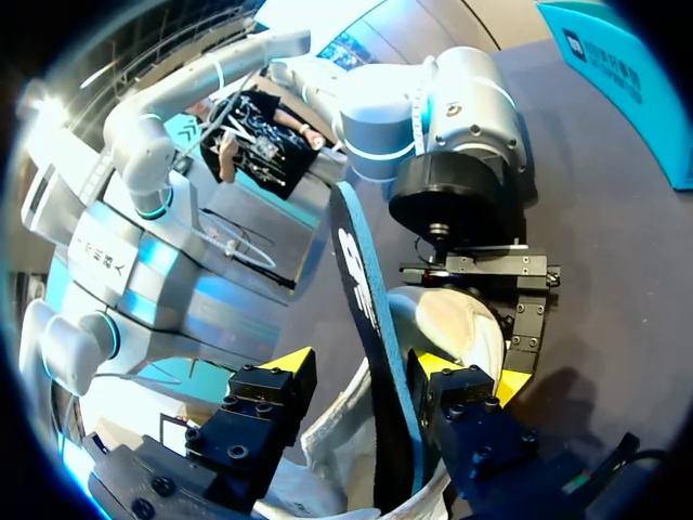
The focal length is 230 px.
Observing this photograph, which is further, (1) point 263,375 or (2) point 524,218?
(2) point 524,218

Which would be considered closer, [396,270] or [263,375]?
[263,375]

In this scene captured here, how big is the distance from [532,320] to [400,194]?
0.112 m

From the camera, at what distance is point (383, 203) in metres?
0.373

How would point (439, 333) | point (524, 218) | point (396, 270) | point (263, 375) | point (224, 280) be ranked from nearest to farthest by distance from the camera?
point (263, 375) < point (439, 333) < point (524, 218) < point (396, 270) < point (224, 280)

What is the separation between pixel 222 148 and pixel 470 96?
1.088 meters

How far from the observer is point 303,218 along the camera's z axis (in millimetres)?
2477

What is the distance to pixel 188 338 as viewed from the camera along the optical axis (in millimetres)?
542

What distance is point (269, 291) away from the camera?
0.789m

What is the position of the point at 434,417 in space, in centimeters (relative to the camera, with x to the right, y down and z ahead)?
(2.6, 5.5, 6.6)

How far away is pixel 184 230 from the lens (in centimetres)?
47.5

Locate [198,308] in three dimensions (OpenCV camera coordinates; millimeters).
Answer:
(-478, 123, 539)

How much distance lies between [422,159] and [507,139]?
9.7 cm

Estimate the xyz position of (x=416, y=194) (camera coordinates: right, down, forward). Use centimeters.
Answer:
(2.8, -3.7, 11.1)

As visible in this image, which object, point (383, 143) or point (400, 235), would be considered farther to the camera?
point (400, 235)

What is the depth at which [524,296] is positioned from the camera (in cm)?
11.9

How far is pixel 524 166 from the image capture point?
15.4 cm

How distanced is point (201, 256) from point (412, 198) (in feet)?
2.226

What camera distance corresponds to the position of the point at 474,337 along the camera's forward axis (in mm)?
99

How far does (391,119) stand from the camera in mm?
204

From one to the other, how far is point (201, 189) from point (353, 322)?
222.9cm

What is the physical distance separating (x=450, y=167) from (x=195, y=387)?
253.0cm

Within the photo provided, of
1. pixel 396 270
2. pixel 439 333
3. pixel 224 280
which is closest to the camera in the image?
pixel 439 333
